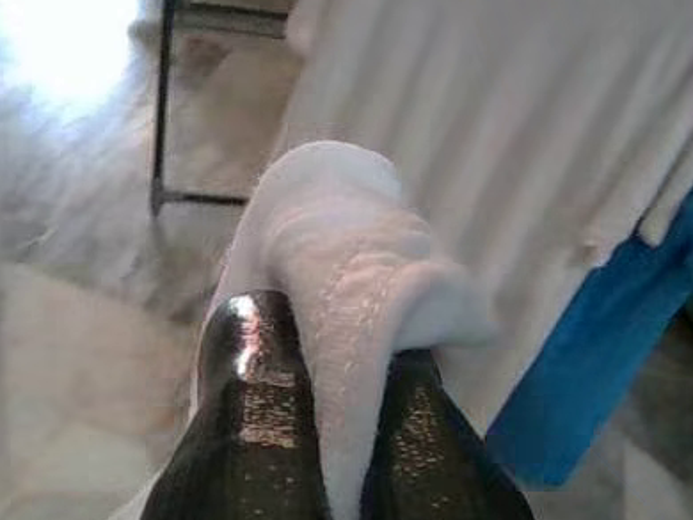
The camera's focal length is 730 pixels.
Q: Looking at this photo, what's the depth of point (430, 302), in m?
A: Approximately 0.073m.
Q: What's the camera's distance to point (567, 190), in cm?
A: Approximately 68.9cm.
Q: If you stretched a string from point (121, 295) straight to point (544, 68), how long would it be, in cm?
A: roughly 66.5cm
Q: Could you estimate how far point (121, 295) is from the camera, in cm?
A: It's roughly 102.6cm from the lens.
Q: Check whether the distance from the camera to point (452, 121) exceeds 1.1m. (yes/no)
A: No
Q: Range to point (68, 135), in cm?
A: It's 127.8cm away.
